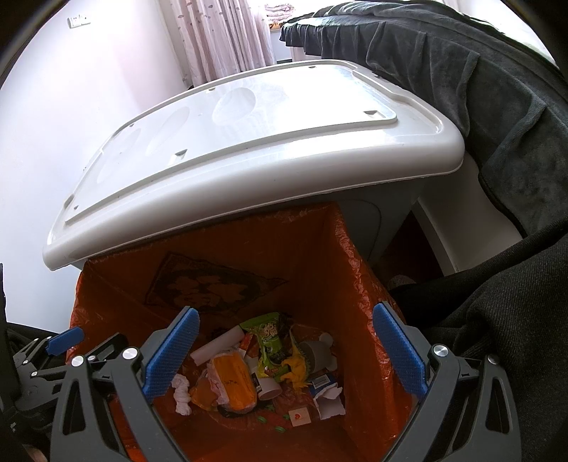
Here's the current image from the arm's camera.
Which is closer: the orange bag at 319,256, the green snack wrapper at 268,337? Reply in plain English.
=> the orange bag
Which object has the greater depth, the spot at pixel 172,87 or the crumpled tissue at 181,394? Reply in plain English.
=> That would be the spot at pixel 172,87.
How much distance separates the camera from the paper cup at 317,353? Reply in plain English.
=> 14.5in.
